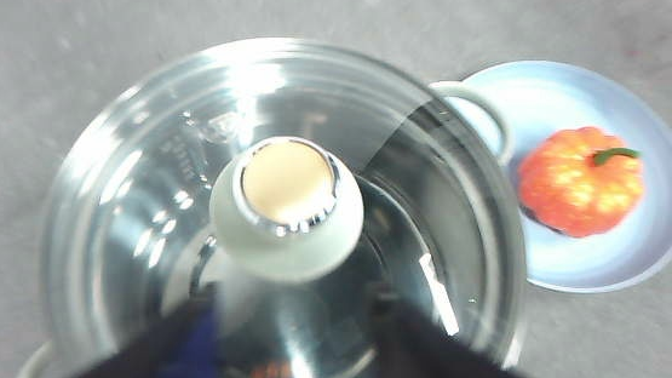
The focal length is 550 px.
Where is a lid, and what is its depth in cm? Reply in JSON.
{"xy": [428, 229], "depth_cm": 31.2}
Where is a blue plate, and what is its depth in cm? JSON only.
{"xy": [544, 98], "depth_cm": 47.2}
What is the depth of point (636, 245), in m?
0.408
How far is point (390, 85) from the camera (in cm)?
31.7
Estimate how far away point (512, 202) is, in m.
0.282
